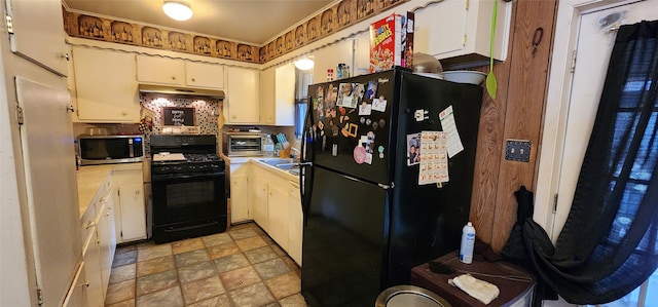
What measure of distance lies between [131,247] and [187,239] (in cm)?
55

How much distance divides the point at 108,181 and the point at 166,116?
4.01ft

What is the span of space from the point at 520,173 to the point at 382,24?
1.07m

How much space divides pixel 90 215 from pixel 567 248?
8.39ft

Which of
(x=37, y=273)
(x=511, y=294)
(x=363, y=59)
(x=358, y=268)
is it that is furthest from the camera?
(x=363, y=59)

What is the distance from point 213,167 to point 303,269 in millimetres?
1769

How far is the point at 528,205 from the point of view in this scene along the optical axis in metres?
1.45

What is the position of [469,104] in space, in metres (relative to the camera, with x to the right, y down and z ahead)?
(0.77, -0.27, 1.54)

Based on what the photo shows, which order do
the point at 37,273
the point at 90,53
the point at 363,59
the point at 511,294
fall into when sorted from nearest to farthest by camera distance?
the point at 37,273
the point at 511,294
the point at 363,59
the point at 90,53

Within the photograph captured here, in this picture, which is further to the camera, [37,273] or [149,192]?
[149,192]

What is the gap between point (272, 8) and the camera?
2.67 metres

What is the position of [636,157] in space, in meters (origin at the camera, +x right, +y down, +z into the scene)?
(1.23, 0.02, 1.12)

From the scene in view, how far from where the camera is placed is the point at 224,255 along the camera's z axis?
2.87m

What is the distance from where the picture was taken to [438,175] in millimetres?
1452

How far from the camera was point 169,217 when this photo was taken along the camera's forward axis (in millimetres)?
3096

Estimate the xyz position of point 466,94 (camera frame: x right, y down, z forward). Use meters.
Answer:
(0.74, -0.32, 1.52)

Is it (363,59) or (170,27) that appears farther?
(170,27)

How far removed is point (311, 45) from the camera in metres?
2.80

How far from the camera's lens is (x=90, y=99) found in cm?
296

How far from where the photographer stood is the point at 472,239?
1486 mm

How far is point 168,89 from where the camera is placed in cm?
322

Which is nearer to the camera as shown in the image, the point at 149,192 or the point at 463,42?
the point at 463,42

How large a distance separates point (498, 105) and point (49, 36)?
6.58 feet
